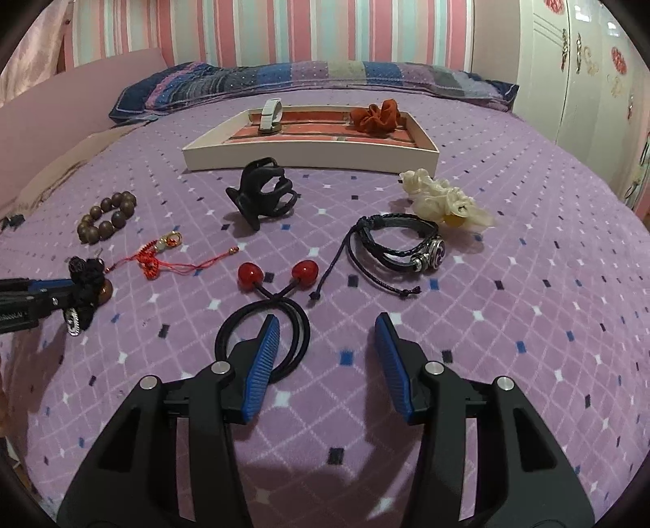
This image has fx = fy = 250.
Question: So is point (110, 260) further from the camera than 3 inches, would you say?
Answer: yes

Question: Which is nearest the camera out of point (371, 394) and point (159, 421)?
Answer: That's point (159, 421).

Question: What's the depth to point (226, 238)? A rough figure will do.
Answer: Maybe 7 inches.

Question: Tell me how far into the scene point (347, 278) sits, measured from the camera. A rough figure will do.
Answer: It's 6 inches away.

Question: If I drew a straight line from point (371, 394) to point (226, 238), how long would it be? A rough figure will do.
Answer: Straight line: 6 inches.

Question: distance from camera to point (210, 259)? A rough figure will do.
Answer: It's roughly 7 inches from the lens.

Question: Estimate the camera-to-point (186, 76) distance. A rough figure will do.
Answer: That's 41 inches.

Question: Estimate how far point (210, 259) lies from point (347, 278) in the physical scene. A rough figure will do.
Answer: It's about 4 inches.

